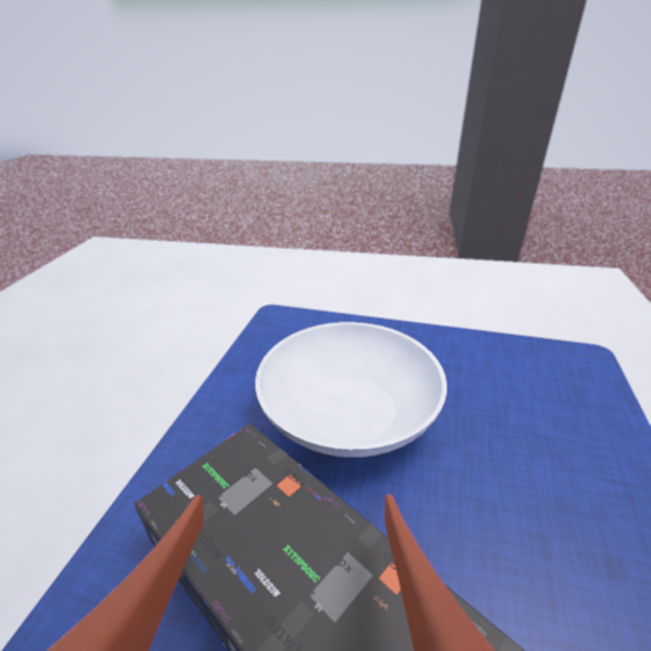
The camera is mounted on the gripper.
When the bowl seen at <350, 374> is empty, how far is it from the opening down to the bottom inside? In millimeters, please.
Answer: 28 mm
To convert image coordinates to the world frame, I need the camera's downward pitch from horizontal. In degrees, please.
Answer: 34°
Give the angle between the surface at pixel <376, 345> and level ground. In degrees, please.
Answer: 52°
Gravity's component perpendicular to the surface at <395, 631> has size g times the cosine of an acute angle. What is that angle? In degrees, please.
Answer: 0°
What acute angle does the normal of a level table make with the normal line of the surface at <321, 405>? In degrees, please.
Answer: 0°
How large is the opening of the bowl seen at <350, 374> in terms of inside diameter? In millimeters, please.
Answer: 108 mm
